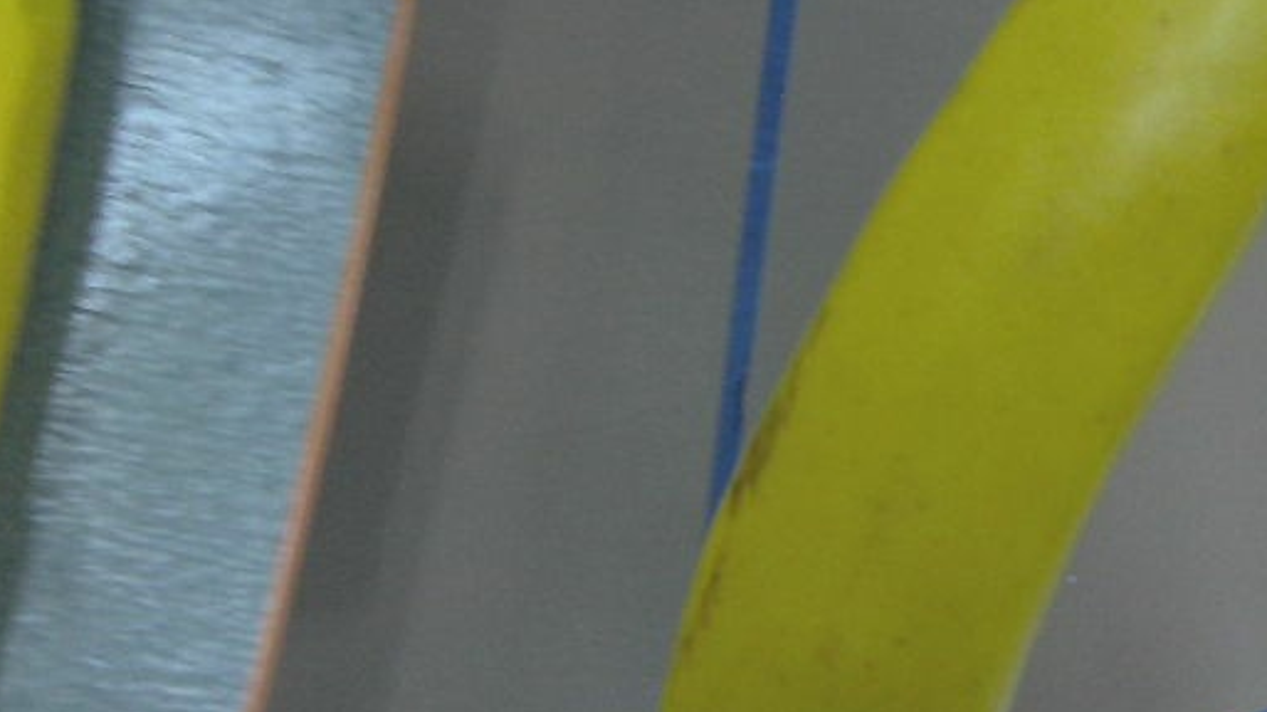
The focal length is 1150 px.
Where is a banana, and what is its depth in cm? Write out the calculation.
Position in the image: (1048, 248)
Edges: (855, 246), (1152, 392)
Size in pixels = √((1152 − 855)² + (392 − 246)²) = 331 px
Real size ≈ 3.2 cm
Depth = focal length × real size ÷ size in pixels = 1150 × 3.2 ÷ 331 = 11.1 cm
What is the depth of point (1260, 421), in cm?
49.5
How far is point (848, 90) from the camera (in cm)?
35.8
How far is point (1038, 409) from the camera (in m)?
0.107
